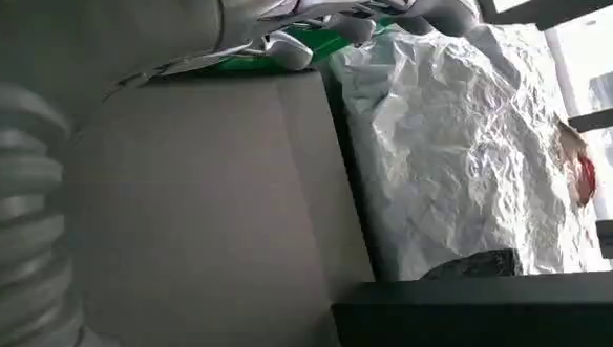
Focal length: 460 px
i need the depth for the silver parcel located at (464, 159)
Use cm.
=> about 35.0 centimeters
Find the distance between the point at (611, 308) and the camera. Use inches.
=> about 6.9 inches
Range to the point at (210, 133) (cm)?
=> about 25.3 centimeters
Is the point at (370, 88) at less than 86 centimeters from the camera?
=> yes
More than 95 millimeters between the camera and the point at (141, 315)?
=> yes
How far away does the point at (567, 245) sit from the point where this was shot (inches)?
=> about 16.9 inches
